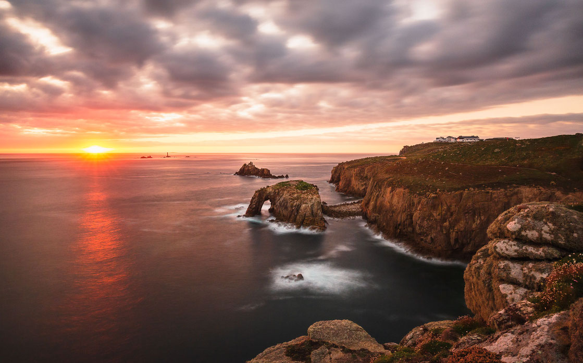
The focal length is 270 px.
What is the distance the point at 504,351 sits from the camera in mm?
11445

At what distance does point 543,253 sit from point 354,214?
54.0 metres

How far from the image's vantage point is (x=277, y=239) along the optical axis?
54469 mm

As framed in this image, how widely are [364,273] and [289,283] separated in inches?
462

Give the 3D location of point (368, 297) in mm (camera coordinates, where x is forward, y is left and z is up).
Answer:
(34062, -9828, -14809)

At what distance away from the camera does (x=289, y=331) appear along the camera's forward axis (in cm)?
2767

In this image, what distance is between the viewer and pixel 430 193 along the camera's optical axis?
46.4 meters

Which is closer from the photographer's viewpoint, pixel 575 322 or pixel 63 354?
pixel 575 322

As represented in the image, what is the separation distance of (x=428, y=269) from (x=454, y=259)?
523cm

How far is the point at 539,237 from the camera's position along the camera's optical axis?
56.5 feet

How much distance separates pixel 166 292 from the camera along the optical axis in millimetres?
34500

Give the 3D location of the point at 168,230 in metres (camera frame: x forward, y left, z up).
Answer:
(60.91, 28.02, -11.28)

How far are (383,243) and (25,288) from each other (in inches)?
2151

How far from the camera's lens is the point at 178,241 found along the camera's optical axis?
5397 cm

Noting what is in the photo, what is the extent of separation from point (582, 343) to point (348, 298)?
26.7m

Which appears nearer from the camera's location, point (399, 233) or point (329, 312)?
point (329, 312)

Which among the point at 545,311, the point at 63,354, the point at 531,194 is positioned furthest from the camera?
the point at 531,194

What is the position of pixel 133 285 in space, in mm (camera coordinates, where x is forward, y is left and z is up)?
(36375, 21558, -14112)

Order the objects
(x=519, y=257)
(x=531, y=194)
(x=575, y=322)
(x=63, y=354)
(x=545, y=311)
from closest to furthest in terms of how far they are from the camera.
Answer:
1. (x=575, y=322)
2. (x=545, y=311)
3. (x=519, y=257)
4. (x=63, y=354)
5. (x=531, y=194)

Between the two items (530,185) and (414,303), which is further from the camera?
(530,185)

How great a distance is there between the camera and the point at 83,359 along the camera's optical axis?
2377cm

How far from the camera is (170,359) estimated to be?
23.9m

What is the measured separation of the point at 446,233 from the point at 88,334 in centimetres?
4834
